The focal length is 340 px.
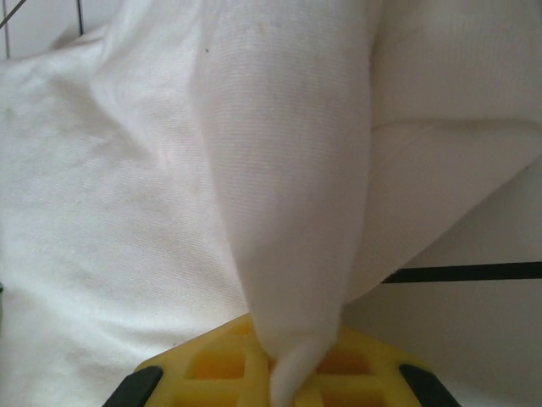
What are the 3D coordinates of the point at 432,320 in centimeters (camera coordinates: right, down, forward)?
(4.5, 3.1, 9.3)

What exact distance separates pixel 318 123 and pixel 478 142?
0.140 feet

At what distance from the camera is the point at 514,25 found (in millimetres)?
79

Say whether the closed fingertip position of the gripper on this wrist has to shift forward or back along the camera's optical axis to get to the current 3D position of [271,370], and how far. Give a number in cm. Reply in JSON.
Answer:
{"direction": "back", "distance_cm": 2.9}

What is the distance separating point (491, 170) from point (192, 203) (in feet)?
0.29

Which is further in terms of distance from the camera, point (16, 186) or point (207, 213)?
point (16, 186)

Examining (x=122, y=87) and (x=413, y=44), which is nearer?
(x=413, y=44)

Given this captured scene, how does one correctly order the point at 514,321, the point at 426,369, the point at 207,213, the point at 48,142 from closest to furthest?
1. the point at 426,369
2. the point at 514,321
3. the point at 207,213
4. the point at 48,142

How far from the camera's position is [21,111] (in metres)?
0.17

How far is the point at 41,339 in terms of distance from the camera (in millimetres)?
162

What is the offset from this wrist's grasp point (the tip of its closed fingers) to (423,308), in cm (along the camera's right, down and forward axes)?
(4.1, -0.6, 0.1)

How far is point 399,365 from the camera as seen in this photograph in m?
0.06

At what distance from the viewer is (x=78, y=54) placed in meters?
0.16

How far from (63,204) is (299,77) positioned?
121 mm

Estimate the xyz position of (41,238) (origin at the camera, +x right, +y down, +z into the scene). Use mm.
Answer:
(-102, 14, 146)

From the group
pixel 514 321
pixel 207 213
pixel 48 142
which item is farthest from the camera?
pixel 48 142

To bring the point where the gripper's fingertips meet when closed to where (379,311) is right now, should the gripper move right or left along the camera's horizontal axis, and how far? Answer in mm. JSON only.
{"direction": "right", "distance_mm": 31}

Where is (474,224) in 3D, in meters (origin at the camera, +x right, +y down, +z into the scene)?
(0.053, 0.004, 0.087)

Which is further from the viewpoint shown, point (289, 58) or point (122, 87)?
point (122, 87)

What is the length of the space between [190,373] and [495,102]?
9.1cm

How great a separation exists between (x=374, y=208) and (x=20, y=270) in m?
0.16

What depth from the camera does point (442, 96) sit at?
0.08 metres

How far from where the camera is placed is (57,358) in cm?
15.5

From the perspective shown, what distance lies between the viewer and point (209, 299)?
0.354ft

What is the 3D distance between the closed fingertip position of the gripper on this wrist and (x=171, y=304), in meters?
0.04

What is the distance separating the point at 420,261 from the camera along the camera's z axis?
94mm

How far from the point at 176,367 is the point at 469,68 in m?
0.10
